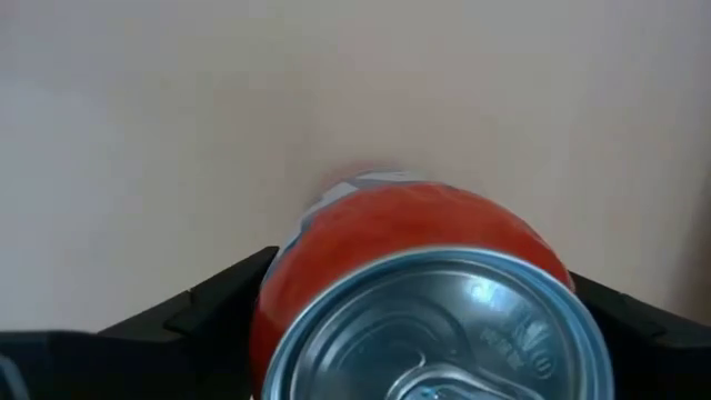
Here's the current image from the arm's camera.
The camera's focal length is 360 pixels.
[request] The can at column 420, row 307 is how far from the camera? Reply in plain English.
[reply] 6.5 cm, roughly.
